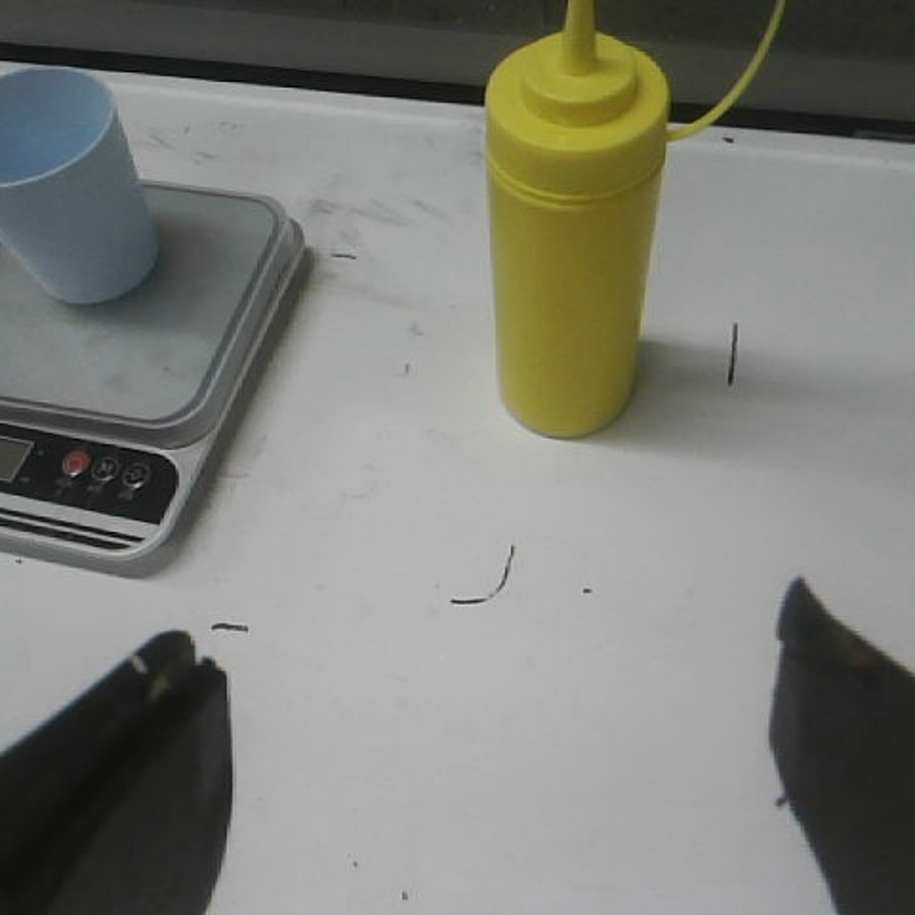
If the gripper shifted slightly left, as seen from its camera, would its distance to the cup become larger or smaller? Smaller.
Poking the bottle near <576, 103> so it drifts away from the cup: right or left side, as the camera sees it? Left.
